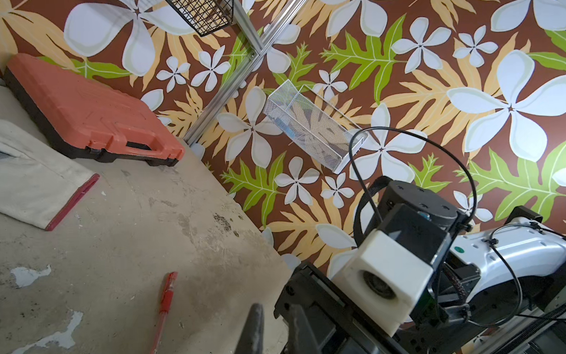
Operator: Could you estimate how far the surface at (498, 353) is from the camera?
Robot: 58.6 centimeters
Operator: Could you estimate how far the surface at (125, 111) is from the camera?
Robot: 49.7 centimeters
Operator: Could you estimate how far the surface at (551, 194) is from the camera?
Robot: 60.9 centimeters
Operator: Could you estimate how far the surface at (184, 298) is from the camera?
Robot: 34.0 centimeters
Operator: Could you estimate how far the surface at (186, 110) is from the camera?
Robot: 78.7 centimeters
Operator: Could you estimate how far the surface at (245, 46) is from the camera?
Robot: 78.7 centimeters
